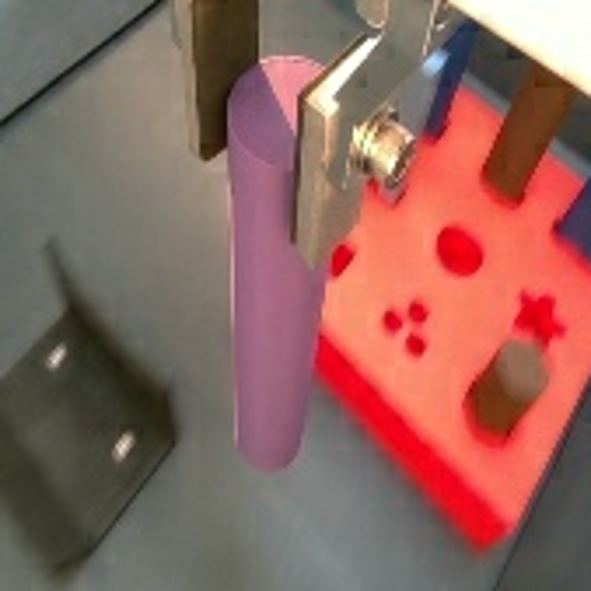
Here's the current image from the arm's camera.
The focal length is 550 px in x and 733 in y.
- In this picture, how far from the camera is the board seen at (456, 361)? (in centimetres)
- Around 38.7 centimetres
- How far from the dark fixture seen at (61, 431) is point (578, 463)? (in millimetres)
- Around 367 millimetres
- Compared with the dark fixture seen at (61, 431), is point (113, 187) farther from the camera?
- Yes
